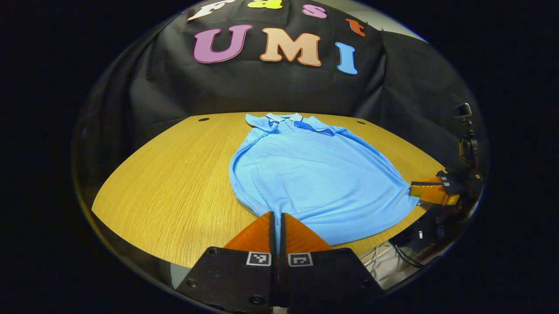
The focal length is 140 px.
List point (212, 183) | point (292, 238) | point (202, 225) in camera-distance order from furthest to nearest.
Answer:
point (212, 183) > point (202, 225) > point (292, 238)

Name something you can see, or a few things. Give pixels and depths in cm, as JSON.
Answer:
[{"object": "wooden worktop", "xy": [174, 182], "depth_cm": 19.0}]

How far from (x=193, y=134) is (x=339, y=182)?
439 millimetres

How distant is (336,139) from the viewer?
1.259 ft

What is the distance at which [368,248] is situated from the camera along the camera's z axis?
11.0 centimetres

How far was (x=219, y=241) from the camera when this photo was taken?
0.121m

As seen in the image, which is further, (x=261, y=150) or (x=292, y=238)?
(x=261, y=150)

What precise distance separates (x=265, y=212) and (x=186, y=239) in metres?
0.109

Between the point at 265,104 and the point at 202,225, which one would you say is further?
the point at 265,104

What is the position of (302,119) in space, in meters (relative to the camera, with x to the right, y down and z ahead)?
(0.095, -0.188, 0.533)

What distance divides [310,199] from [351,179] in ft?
0.320

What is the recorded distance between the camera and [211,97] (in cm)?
58.9

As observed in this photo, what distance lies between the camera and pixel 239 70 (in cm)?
53.4

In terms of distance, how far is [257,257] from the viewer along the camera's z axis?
0.211 ft

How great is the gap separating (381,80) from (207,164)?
3.896ft

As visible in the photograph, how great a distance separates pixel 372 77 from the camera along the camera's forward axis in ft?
2.076

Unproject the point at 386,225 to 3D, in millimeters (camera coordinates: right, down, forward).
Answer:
(153, 105, 134)

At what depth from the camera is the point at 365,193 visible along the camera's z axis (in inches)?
7.57
